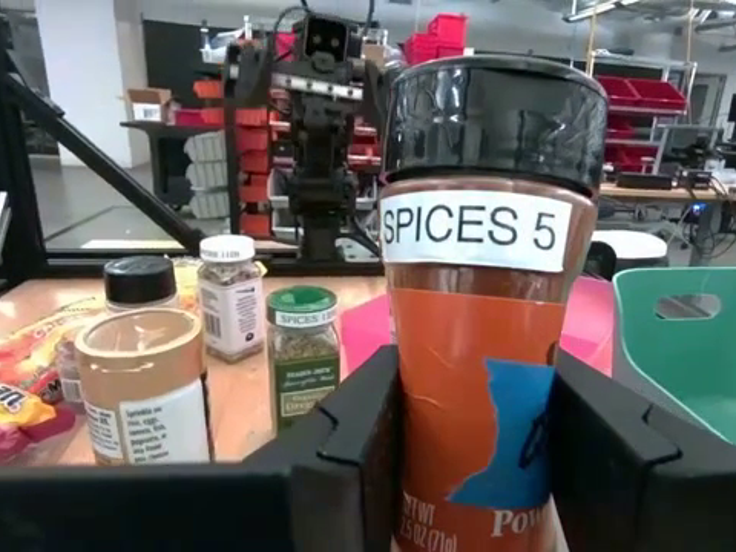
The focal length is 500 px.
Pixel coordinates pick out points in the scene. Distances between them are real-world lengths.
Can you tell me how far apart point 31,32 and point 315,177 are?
16.632 ft

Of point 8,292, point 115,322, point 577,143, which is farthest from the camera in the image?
point 8,292

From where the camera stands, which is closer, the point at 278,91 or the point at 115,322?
the point at 115,322

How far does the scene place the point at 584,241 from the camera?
8.4cm

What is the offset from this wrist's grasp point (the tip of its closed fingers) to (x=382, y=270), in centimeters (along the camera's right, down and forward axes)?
(0.1, -2.6, 59.2)

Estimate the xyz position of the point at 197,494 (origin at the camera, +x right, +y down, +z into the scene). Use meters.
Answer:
(-0.012, 0.015, 0.036)

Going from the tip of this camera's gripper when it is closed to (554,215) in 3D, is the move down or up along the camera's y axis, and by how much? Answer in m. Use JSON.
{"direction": "up", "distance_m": 0.029}

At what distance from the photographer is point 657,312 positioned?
0.356 m

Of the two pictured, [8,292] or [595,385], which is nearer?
[595,385]

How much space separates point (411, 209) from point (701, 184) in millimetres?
2884

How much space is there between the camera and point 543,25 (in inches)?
184.35

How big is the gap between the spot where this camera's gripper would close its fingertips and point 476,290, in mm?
32

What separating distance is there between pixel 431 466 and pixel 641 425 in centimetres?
3.6

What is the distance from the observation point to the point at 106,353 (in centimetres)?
24.3

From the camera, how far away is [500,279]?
7.9 centimetres

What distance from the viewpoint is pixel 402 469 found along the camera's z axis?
0.295 ft

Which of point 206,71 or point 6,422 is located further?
point 206,71

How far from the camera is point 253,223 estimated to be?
259.3 centimetres

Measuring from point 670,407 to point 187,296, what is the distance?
429 millimetres

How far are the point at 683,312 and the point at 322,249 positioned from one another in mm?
453

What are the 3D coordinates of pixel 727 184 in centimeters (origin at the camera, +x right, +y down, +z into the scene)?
(185.9, -47.4, 237.5)

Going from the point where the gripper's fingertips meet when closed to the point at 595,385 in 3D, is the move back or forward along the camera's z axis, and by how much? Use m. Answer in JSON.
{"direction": "back", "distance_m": 0.028}

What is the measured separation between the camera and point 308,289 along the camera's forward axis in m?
0.338

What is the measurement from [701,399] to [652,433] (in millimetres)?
402

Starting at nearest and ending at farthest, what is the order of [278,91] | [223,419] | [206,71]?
[223,419] < [278,91] < [206,71]

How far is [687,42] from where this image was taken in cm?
449.9

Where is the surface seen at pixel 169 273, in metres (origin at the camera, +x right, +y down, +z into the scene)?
(-0.140, -0.002, 0.368)
